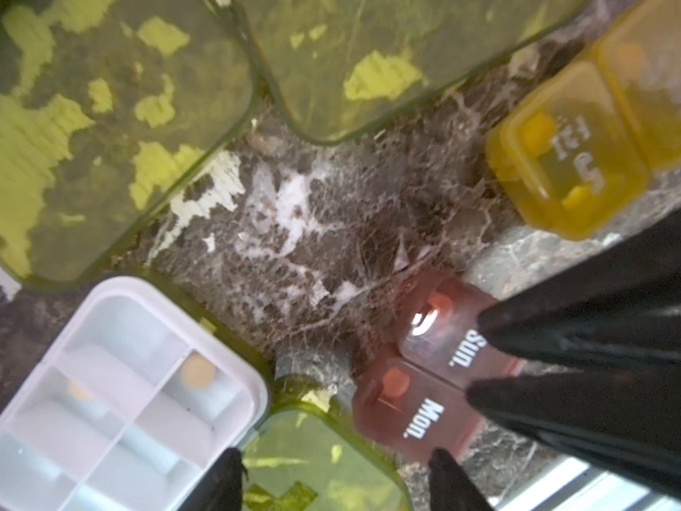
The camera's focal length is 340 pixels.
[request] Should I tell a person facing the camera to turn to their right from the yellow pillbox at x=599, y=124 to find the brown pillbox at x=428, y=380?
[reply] yes
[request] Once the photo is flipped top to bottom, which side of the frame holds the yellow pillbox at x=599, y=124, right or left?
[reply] right
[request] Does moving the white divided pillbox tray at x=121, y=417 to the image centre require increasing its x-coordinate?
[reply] yes
